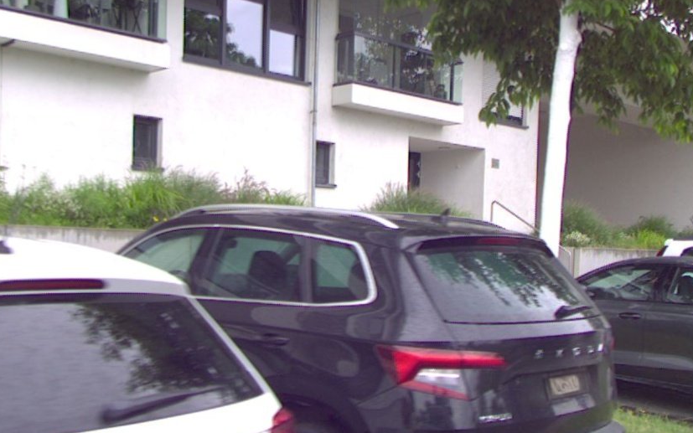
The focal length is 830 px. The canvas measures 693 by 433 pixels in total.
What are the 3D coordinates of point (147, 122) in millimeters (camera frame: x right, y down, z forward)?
(-3328, -1493, 13695)

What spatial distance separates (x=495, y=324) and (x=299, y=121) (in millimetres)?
12682

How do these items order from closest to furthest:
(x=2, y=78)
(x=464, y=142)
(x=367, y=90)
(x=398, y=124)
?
(x=2, y=78) < (x=367, y=90) < (x=398, y=124) < (x=464, y=142)

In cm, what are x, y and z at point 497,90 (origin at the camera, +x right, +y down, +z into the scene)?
(153, -123, 881)

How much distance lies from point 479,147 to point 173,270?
18010 mm

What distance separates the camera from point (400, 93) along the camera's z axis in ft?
55.8

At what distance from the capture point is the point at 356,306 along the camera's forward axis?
367cm

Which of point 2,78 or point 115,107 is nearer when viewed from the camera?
point 2,78

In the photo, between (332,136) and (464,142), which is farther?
(464,142)

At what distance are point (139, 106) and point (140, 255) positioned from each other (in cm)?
1113

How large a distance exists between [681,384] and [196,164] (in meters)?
8.78

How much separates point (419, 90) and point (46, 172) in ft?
28.7

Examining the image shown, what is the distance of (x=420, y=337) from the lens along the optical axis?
341 centimetres

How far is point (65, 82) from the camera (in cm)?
1250

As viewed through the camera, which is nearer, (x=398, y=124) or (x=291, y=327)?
(x=291, y=327)

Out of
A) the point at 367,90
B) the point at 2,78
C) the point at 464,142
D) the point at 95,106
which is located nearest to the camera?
the point at 2,78

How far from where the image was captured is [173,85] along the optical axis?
546 inches

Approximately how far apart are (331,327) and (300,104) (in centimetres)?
1252

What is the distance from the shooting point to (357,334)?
3643mm

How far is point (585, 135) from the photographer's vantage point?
33.7 meters

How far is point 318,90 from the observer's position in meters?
16.2

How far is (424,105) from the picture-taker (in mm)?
17542

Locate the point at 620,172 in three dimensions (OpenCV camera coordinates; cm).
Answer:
(1028, -154, 3262)
